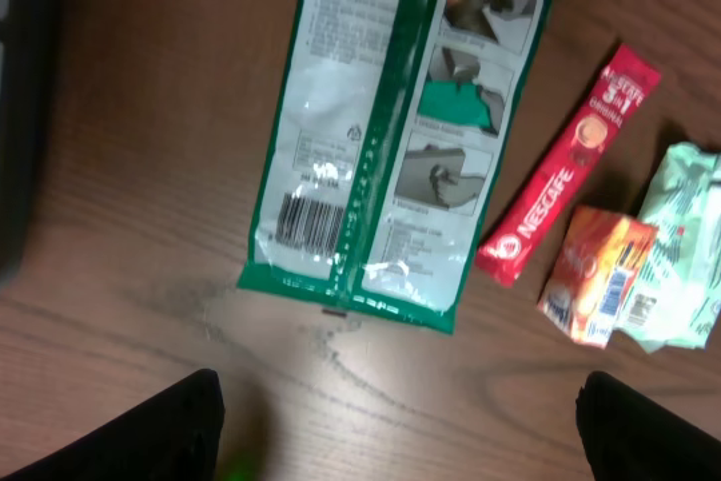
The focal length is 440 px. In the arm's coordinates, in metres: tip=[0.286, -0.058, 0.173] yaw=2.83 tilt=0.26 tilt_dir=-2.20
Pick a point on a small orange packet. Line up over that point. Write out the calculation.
Small orange packet: pixel (609, 242)
Spot straight below the gripper: (373, 238)
Gap right in the picture ≈ 0.126 m
Gap up in the picture ≈ 0.004 m
Picture right, in the arm's axes = (cos(yaw), sin(yaw)) = (cos(2.83), sin(2.83)) = (-0.952, 0.307)
Picture up, in the arm's axes = (-sin(yaw), cos(yaw)) = (-0.307, -0.952)
Move = gap right · picture right + gap up · picture up = 0.126 · (-0.952, 0.307) + 0.004 · (-0.307, -0.952) = (-0.121, 0.035) m
Target = tip + move = (0.286, -0.058) + (-0.121, 0.035) = (0.165, -0.023) m
Distance to move = √((-0.121)² + 0.035²) = 0.126 m
Lined up to begin with (within 0.02 m)? 0.126 ≥ 0.02, so no
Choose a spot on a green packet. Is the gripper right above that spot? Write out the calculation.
Green packet: pixel (407, 68)
Spot straight below the gripper: (373, 238)
Gap right in the picture ≈ 0.020 m
Gap up in the picture ≈ 0.096 m
Picture right, in the arm's axes = (cos(yaw), sin(yaw)) = (cos(2.83), sin(2.83)) = (-0.952, 0.307)
Picture up, in the arm's axes = (-sin(yaw), cos(yaw)) = (-0.307, -0.952)
Move = gap right · picture right + gap up · picture up = 0.020 · (-0.952, 0.307) + 0.096 · (-0.307, -0.952) = (-0.049, -0.085) m
Target = tip + move = (0.286, -0.058) + (-0.049, -0.085) = (0.237, -0.143) m
Distance to move = √((-0.049)² + (-0.085)²) = 0.098 m
Lined up (within 0.02 m)? 0.098 ≥ 0.02, so no
